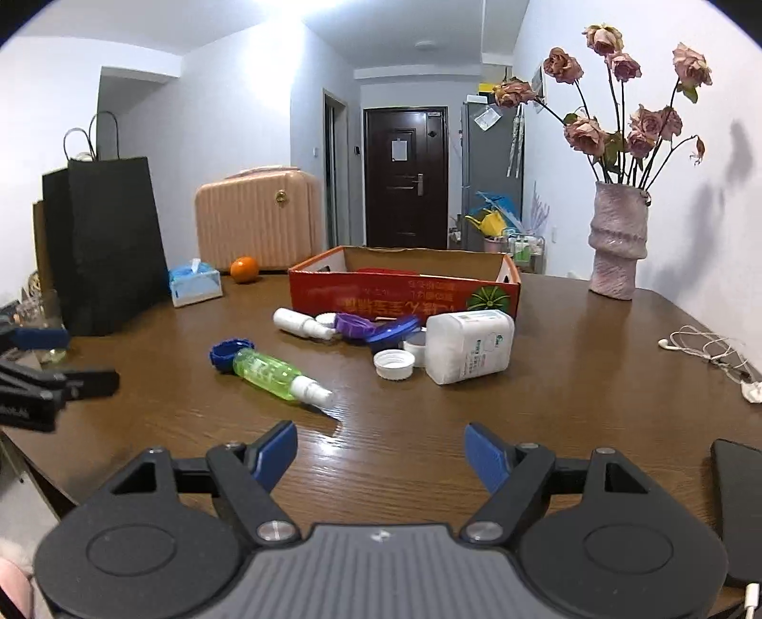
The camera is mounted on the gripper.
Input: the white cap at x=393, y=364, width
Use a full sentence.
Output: Edge to edge, the white cap at x=393, y=364 spans 4.0 cm.
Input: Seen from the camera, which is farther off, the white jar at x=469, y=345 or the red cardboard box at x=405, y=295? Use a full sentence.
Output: Of the white jar at x=469, y=345 and the red cardboard box at x=405, y=295, the one sitting further away is the red cardboard box.
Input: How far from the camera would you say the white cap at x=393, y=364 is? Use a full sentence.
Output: The camera sees the white cap at x=393, y=364 at a depth of 36.4 cm.
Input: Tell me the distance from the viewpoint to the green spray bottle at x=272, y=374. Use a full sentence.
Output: The green spray bottle at x=272, y=374 lies at roughly 32.0 cm from the camera.
